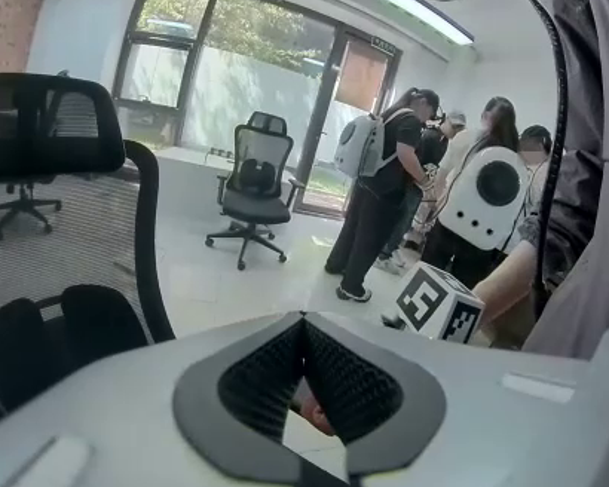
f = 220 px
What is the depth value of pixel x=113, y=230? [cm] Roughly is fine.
36 cm

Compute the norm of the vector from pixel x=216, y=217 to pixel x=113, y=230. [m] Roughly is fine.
1.78 m

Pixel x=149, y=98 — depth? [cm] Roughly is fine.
198 cm

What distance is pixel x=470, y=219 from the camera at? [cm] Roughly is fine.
81 cm

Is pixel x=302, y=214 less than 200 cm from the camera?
no

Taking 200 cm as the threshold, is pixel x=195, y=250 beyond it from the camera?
no

